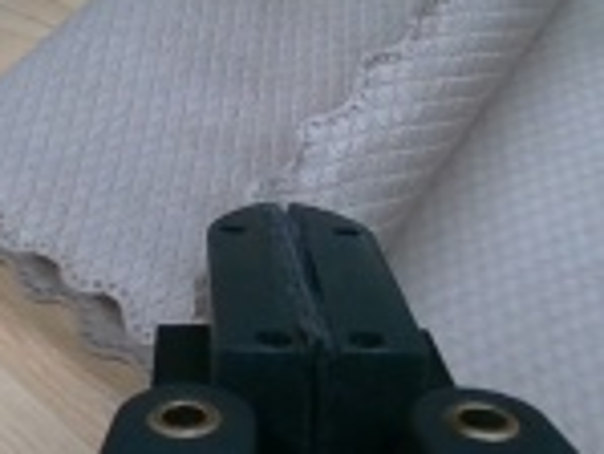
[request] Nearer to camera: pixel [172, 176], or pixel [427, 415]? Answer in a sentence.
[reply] The nearer one is pixel [427, 415].
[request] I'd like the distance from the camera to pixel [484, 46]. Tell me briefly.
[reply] Approximately 165 mm.
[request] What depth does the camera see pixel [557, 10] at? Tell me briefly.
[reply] Maybe 180 mm.
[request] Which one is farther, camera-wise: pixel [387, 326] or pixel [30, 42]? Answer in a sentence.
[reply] Pixel [30, 42] is the more distant one.
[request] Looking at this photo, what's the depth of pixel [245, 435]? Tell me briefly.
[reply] Around 70 mm.
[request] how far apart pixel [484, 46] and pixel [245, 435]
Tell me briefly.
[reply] Close to 113 mm.
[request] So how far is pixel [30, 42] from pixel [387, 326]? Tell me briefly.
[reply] About 122 mm.
